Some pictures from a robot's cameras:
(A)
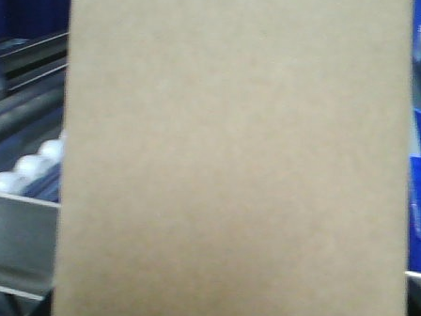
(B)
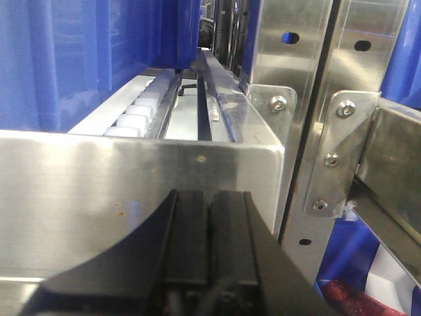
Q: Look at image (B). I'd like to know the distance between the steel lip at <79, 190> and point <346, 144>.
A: 0.235 metres
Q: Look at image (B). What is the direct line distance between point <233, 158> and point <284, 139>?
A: 0.186 metres
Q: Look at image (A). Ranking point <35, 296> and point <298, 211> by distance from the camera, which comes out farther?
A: Point <35, 296>
